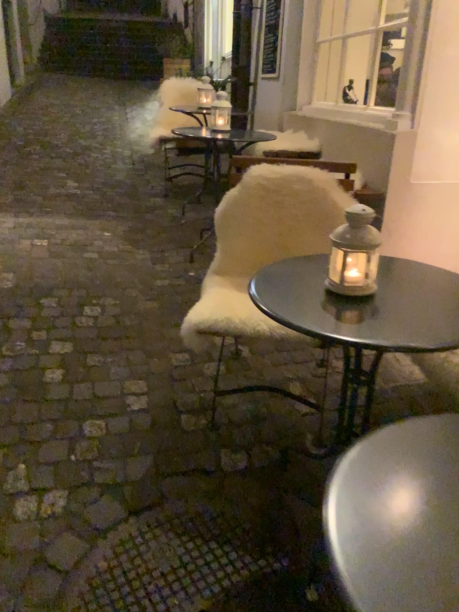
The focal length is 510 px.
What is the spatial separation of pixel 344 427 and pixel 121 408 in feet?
2.85

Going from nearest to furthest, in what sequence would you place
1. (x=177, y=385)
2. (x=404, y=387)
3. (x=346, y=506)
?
(x=346, y=506), (x=404, y=387), (x=177, y=385)

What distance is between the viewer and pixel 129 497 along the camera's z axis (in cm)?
160

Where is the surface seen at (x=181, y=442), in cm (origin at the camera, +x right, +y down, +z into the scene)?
(-17, 51, 182)

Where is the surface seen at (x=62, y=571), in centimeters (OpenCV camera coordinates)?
(-45, 73, 137)

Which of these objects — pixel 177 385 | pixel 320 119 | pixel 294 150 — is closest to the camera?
pixel 177 385

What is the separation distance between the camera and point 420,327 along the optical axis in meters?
1.05

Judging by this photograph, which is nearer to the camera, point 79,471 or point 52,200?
point 79,471

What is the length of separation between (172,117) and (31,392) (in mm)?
3068

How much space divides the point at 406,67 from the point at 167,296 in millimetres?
1647

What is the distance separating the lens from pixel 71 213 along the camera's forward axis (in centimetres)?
376

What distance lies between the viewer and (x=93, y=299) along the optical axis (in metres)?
2.65

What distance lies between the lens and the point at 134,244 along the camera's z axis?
333 cm

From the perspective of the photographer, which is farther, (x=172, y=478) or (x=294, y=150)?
(x=294, y=150)

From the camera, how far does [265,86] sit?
4.44 meters

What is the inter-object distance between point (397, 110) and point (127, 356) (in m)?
1.80

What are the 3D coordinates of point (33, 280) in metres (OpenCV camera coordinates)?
(-1.06, -0.11, 2.77)

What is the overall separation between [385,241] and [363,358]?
3.75 ft

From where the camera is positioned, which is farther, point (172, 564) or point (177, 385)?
point (177, 385)

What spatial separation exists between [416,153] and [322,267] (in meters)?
1.54

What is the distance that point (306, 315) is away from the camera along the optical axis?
1.10 metres

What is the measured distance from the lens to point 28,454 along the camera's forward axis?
170cm

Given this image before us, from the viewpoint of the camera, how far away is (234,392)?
204 centimetres
